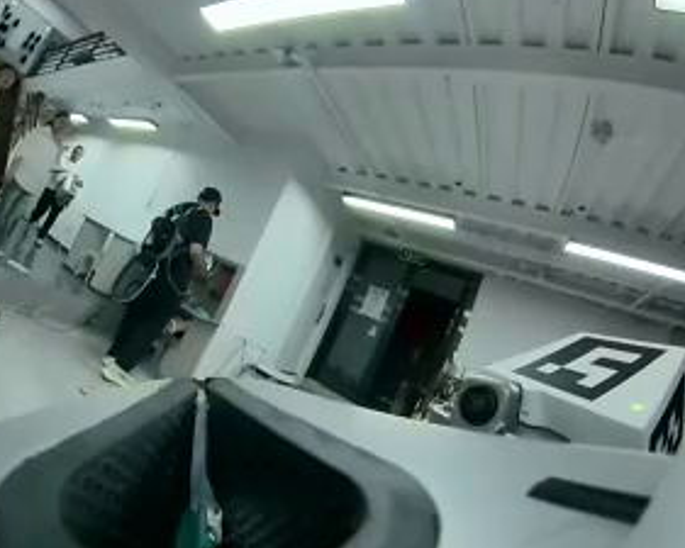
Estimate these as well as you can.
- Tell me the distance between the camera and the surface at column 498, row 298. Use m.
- 5.4 m
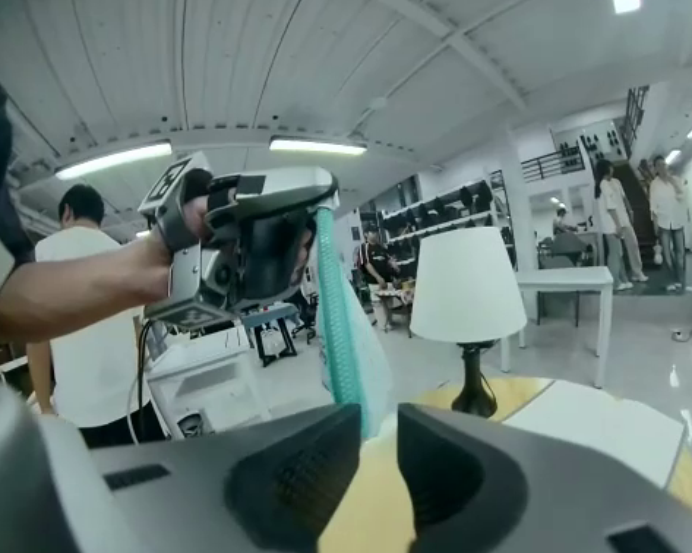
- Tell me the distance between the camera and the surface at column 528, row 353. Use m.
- 1.6 m
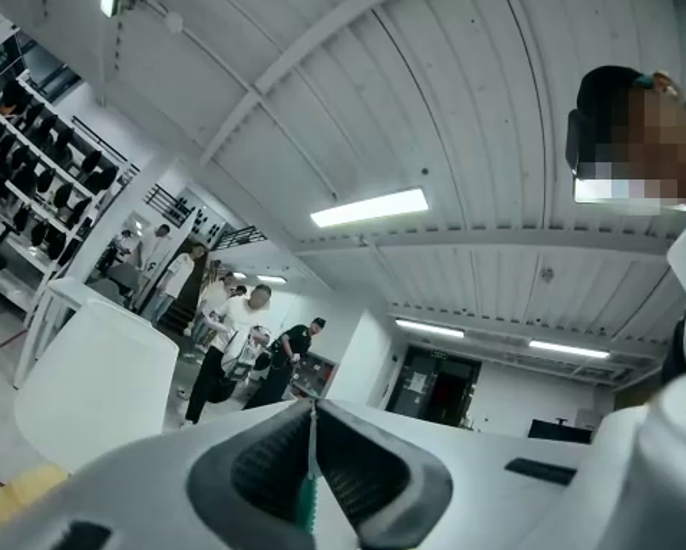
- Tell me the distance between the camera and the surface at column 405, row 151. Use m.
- 1.8 m
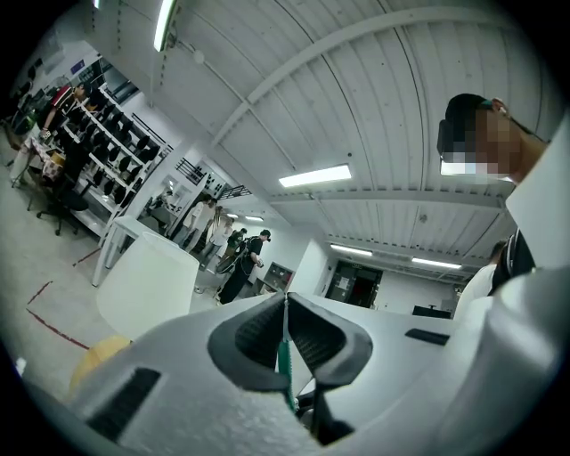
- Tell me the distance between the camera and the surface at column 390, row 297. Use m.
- 3.7 m
